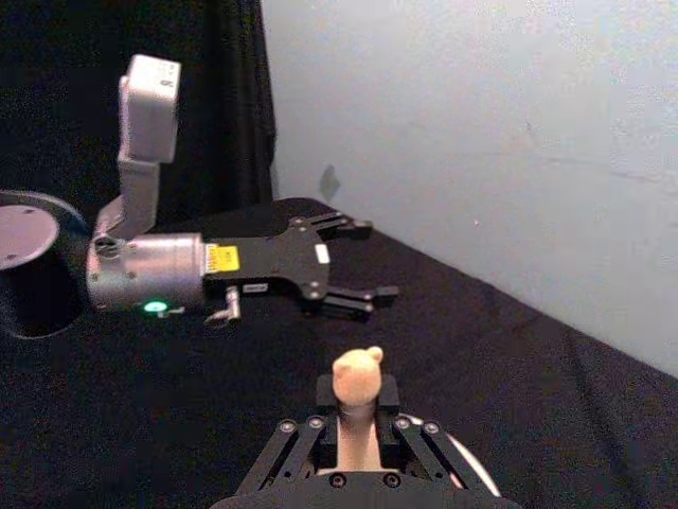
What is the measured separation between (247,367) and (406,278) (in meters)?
0.256

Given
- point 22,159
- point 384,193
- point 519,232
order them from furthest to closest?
point 22,159
point 384,193
point 519,232

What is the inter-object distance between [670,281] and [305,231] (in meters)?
0.344

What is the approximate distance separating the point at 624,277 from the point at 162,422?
45.8cm

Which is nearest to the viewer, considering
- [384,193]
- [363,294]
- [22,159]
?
[363,294]

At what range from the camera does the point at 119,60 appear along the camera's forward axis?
75.9 centimetres

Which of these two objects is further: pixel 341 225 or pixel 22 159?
pixel 22 159

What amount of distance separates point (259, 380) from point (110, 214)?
0.668ft

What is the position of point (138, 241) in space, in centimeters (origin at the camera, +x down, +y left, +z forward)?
(-1.0, 14.3, 29.9)

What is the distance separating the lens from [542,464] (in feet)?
1.035

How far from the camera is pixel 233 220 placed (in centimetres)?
75.0

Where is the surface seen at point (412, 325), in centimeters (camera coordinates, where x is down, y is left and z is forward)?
(8.0, -8.7, 47.7)

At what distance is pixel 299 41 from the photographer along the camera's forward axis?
761 mm

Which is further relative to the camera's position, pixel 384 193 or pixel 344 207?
pixel 344 207

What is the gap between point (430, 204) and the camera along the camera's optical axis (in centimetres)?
61.0

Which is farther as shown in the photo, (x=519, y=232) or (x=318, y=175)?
(x=318, y=175)

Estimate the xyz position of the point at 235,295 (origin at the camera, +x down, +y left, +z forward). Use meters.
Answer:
(0.030, 0.075, 0.310)

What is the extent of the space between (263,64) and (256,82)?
1.51 inches

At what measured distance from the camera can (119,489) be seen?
0.943 ft

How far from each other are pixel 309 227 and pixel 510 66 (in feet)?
0.986

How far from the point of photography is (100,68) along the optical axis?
2.455 ft

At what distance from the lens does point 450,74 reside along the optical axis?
0.523 metres

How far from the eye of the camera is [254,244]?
33.5 cm
